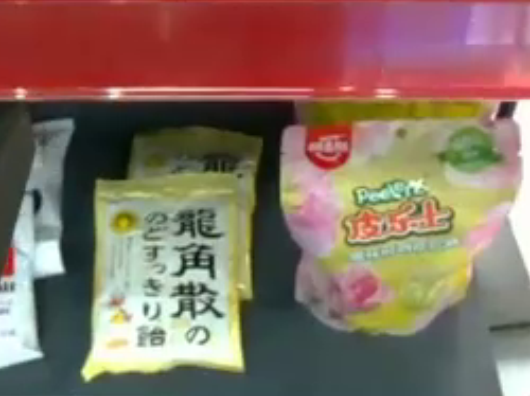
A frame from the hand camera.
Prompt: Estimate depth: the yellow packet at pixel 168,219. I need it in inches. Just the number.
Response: 25.1

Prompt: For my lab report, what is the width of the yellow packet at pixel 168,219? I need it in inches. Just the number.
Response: 4.8

